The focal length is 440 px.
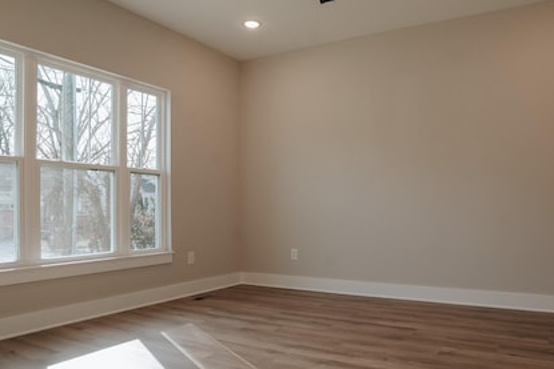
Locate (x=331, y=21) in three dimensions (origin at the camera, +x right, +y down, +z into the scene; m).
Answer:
(0.54, -1.54, 4.32)

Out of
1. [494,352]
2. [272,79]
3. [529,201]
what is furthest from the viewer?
[272,79]

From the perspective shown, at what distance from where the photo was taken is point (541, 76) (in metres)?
3.67

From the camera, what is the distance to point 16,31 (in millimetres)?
3377

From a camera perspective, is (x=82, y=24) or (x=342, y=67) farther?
(x=342, y=67)

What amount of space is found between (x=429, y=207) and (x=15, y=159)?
3.40m

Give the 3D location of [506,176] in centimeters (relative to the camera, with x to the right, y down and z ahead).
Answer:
(205, -7, 376)

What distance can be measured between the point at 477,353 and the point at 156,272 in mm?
2974

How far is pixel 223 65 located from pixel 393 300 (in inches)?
126

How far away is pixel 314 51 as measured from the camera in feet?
16.2

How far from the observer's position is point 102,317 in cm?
368

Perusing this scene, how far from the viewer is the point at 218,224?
506 centimetres

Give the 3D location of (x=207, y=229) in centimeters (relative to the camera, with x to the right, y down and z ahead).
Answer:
(-75, 51, 491)

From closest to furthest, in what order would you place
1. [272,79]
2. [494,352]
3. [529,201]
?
[494,352]
[529,201]
[272,79]

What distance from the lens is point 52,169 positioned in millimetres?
3590

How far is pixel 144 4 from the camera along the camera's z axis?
408 centimetres

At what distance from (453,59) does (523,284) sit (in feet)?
7.10

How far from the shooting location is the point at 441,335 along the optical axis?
115 inches

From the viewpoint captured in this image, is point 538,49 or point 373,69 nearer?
point 538,49

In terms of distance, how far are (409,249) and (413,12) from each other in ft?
7.24

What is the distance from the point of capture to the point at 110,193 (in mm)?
4045

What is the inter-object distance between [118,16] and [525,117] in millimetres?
3646
